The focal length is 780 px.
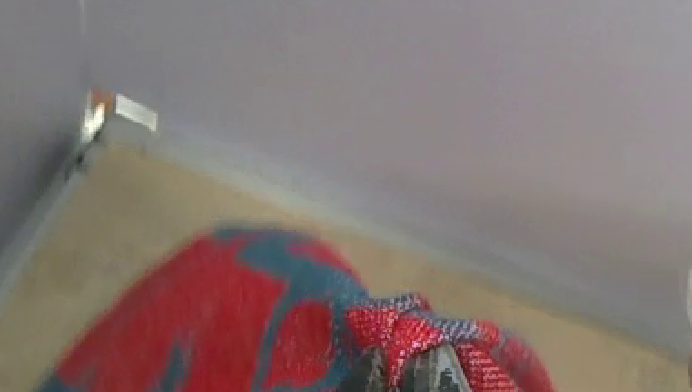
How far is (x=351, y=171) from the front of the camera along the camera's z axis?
65.6 cm

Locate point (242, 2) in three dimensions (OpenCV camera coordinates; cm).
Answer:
(-6.9, -13.3, 55.8)

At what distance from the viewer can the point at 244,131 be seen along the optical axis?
2.157ft

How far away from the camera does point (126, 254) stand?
0.603 metres

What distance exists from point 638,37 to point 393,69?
17.2 centimetres

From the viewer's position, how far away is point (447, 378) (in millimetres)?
126

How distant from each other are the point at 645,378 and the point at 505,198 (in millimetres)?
200

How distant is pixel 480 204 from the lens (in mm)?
636

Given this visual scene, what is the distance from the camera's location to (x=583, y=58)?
50.0 cm

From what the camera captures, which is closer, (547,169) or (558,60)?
(558,60)

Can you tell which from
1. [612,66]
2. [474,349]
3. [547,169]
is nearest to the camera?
[474,349]

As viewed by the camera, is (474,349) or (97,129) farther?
(97,129)

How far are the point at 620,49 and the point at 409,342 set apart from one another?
16.03 inches

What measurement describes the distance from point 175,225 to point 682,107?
385 millimetres

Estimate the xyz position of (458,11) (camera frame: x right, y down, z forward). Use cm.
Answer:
(7.4, -11.9, 50.5)

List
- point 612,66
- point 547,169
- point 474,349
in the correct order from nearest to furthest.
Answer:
point 474,349 → point 612,66 → point 547,169

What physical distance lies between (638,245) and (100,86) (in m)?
0.458

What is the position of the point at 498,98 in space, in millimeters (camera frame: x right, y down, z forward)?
(109, -69, 548)

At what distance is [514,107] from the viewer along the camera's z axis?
549 mm

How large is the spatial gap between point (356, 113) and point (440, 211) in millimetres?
118

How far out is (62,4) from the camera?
568 mm

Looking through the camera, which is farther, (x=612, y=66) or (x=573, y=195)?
(x=573, y=195)

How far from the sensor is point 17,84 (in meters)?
0.546
